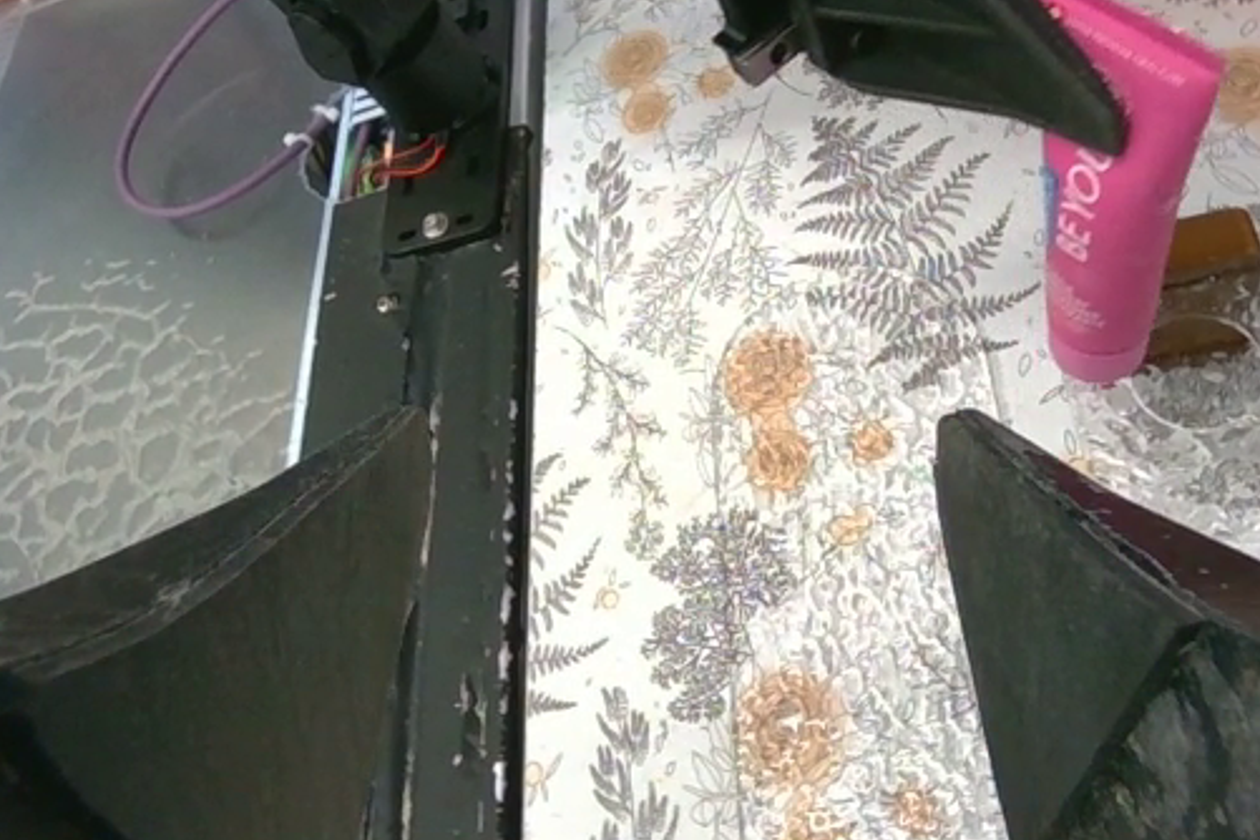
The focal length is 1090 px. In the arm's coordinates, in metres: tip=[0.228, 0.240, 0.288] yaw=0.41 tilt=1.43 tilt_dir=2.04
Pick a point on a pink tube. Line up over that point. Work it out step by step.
Pink tube: at (1110, 189)
Going straight down, the gripper lands at: (972, 754)
Error right in the image ≈ 0.069 m
Error up in the image ≈ 0.089 m
Image right, in the arm's axes = (cos(yaw), sin(yaw)) = (cos(0.41), sin(0.41)) = (0.917, 0.399)
Image up, in the arm's axes = (-sin(yaw), cos(yaw)) = (-0.399, 0.917)
Move = error right * image right + error up * image up = 0.069 * (0.917, 0.399) + 0.089 * (-0.399, 0.917) = (0.028, 0.109) m
Goal = tip + move = (0.228, 0.240) + (0.028, 0.109) = (0.256, 0.349) m
Distance to move = sqrt(0.028^2 + 0.109^2) = 0.113 m
Lined up before moving (within 0.02 m)? 0.113 >= 0.02, so no
